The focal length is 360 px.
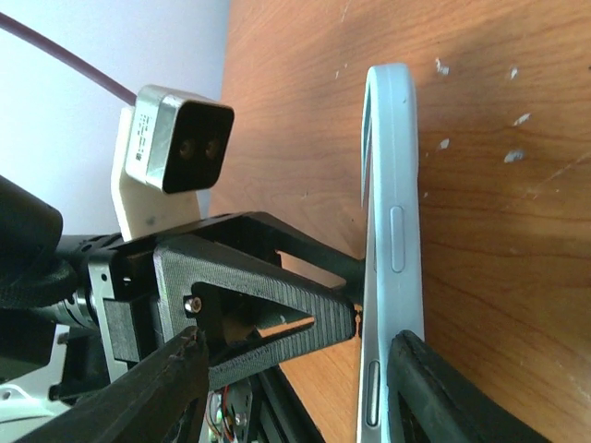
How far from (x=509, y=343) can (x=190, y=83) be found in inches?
23.92

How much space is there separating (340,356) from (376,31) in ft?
0.58

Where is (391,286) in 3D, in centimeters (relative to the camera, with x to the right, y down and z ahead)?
(2.5, 1.7, 9.3)

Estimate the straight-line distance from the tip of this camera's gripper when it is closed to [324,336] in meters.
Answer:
0.04

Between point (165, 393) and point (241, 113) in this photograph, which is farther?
point (241, 113)

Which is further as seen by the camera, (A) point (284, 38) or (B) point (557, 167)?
(A) point (284, 38)

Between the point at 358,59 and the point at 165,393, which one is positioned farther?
the point at 358,59

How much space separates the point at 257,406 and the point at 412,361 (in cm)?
26.4

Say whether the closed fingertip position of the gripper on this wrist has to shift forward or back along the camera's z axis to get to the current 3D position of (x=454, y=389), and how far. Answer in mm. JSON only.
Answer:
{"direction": "back", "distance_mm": 34}

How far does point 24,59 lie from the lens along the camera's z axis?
513mm

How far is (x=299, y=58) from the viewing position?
0.28 m

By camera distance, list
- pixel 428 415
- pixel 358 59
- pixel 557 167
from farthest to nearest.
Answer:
pixel 358 59
pixel 557 167
pixel 428 415

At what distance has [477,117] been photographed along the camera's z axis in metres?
0.13

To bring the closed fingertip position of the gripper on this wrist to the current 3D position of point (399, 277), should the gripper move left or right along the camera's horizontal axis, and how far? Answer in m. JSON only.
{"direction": "right", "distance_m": 0.025}

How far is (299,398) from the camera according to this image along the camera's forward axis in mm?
245

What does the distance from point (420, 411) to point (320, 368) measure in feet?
0.52

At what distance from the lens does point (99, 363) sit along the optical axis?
0.30 m

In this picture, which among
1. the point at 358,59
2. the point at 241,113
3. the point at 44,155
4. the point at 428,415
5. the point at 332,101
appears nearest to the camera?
the point at 428,415

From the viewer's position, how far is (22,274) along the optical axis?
173mm

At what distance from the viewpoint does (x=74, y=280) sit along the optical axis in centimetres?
18.8

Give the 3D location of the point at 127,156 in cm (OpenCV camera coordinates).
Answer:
(-7.5, -2.8, 16.1)

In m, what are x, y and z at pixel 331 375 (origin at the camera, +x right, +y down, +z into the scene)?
(0.021, 0.091, 0.210)

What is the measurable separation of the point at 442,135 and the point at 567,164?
1.95 inches

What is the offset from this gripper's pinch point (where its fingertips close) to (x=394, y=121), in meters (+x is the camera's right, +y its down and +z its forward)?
(0.026, -0.060, 0.004)

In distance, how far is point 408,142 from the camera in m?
0.10

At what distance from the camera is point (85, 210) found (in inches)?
23.12

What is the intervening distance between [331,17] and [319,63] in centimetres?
2.9
